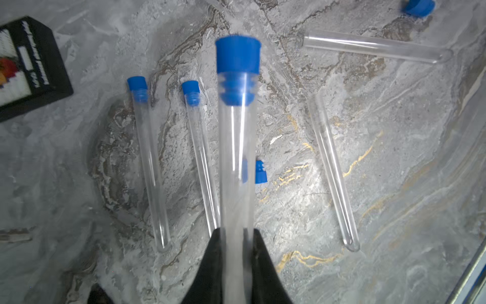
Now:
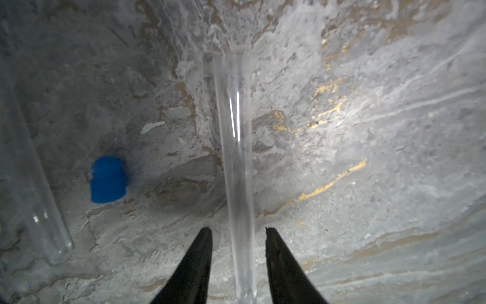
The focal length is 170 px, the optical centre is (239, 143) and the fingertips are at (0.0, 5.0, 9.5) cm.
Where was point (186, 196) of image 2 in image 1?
[297, 176]
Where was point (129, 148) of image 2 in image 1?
[264, 154]
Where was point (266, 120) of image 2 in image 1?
[331, 122]
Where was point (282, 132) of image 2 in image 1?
[339, 126]
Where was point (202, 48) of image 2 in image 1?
[296, 97]
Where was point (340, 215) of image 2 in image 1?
[383, 163]
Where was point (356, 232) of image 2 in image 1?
[395, 172]
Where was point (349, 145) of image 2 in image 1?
[371, 124]
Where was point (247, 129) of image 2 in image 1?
[325, 127]
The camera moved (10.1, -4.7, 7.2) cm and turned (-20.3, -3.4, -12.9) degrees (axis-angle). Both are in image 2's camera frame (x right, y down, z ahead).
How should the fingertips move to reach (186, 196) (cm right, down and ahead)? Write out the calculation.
Same point in image 1: (297, 176)
Lens distortion: small
Corrected for the turn = (297, 176) rotated by (20.3, 3.4, 12.9) degrees = (305, 129)
Disparity in x = 305 − 186 = 119 px
Pixels from centre = 305 − 239 = 66 px
Depth = (focal length × move right − pixels from centre × move ahead) ÷ disparity = (170 × 10.1 − 66 × 7.2) ÷ 119 = (1717 − 475.2) ÷ 119 = 1241.8 ÷ 119 = 10.4 cm
Right of the camera ≈ -3.3 cm
Down from the camera ≈ 3.0 cm
Offset = (right, down, depth) − fingertips = (-3.3, 3.0, 10.4) − (0.0, 5.0, 9.5) = (-3.3, -2.0, 0.9) cm
Is that point where the fingertips would close? no
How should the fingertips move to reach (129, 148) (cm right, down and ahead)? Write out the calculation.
Same point in image 1: (264, 154)
Lens distortion: small
Corrected for the turn = (264, 154) rotated by (20.3, 3.4, 12.9) degrees = (279, 100)
Disparity in x = 279 − 129 = 150 px
Pixels from centre = 279 − 239 = 40 px
Depth = (focal length × move right − pixels from centre × move ahead) ÷ disparity = (170 × 10.1 − 40 × 7.2) ÷ 150 = (1717 − 288) ÷ 150 = 1429 ÷ 150 = 9.5 cm
Right of the camera = (x − centre x) × depth ÷ focal length = (129 − 239) × 9.5 ÷ 170 = -6.1 cm
Down from the camera = (y − centre y) × depth ÷ focal length = (148 − 143) × 9.5 ÷ 170 = 0.3 cm
Offset = (right, down, depth) − fingertips = (-6.1, 0.3, 9.5) − (0.0, 5.0, 9.5) = (-6.1, -4.7, 0.0) cm
Is that point where the fingertips would close? no
